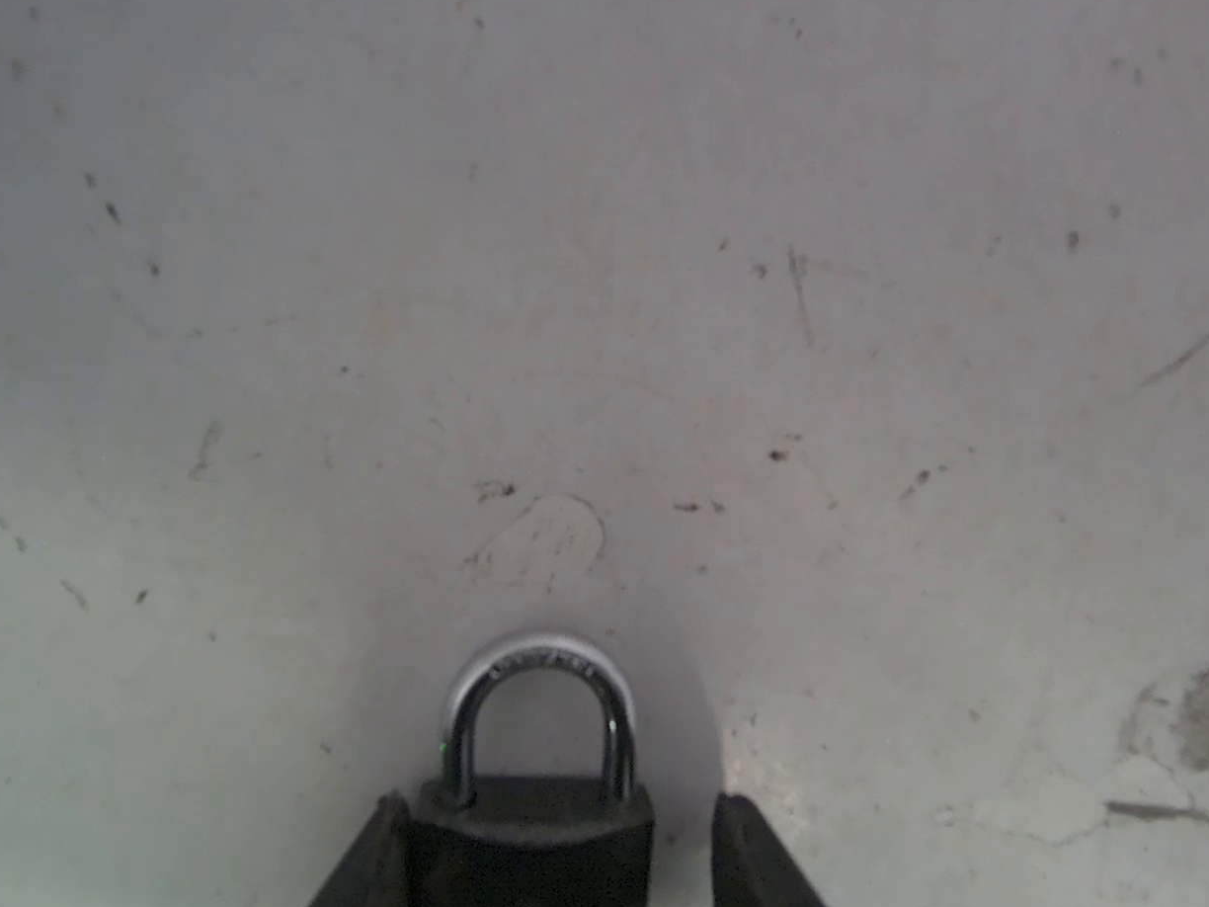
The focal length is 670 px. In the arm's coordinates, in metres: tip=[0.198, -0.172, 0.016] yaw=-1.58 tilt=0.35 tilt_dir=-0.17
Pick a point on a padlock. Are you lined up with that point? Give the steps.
Padlock: at (530, 892)
Where the gripper would land: (566, 844)
Offset right in the picture ≈ -0.005 m
Offset up in the picture ≈ 0.001 m
Picture right, in the arm's axes = (cos(yaw), sin(yaw)) = (cos(-1.58), sin(-1.58)) = (-0.009, -1.000)
Picture up, in the arm's axes = (-sin(yaw), cos(yaw)) = (1.000, -0.009)
Move = offset right × picture right + offset up × picture up = -0.005 × (-0.009, -1.000) + 0.001 × (1.000, -0.009) = (0.001, 0.005) m
Target = tip + move = (0.198, -0.172) + (0.001, 0.005) = (0.199, -0.167) m
Length of the move = √(0.001² + 0.005²) = 0.005 m
Lined up (within 0.02 m)? 0.005 < 0.02, so yes
